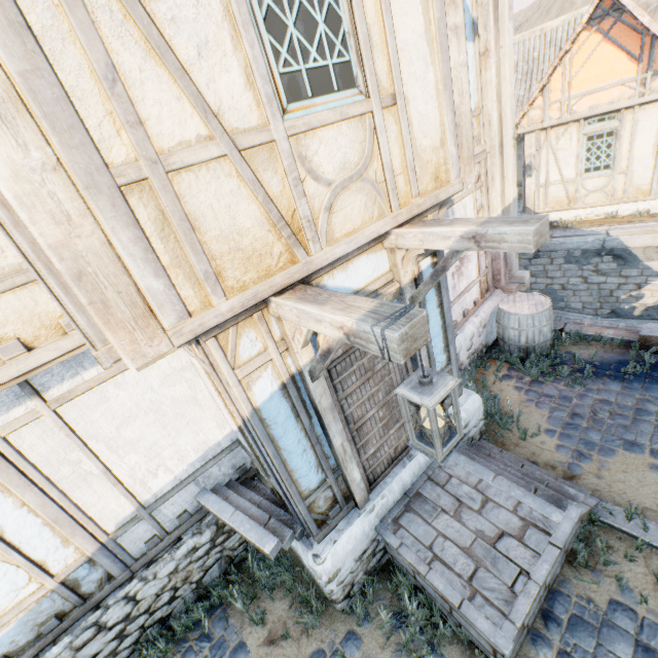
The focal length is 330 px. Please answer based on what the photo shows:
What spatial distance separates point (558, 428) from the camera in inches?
208

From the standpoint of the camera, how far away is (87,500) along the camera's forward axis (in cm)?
370

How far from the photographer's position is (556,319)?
755 cm

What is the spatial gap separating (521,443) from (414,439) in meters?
3.99

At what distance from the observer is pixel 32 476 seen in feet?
10.8

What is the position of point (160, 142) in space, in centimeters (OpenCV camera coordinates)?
(-98, -109, 192)

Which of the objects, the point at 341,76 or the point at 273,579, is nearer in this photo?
the point at 341,76

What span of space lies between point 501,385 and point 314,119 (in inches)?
232

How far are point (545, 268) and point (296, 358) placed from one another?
12230 millimetres

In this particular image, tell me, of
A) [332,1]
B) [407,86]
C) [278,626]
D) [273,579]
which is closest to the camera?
[332,1]

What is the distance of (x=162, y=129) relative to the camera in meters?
1.92

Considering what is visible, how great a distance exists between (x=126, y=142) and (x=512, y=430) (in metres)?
6.20

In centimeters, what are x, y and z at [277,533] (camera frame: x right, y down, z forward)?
(-59, 232, 374)

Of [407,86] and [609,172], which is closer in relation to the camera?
[407,86]

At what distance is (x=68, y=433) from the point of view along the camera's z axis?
3.41 meters

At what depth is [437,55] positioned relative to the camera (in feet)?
10.0

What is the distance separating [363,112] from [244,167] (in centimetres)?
120

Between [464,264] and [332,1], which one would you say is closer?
[332,1]

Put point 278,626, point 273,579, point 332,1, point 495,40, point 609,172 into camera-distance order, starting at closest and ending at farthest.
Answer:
point 332,1, point 278,626, point 273,579, point 495,40, point 609,172

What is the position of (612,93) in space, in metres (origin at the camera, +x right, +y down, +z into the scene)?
(8.47, -7.05, 9.84)

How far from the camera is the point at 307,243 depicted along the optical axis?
2678 millimetres

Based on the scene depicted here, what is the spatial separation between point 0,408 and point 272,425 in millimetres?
2548

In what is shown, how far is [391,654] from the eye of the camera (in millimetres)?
3594
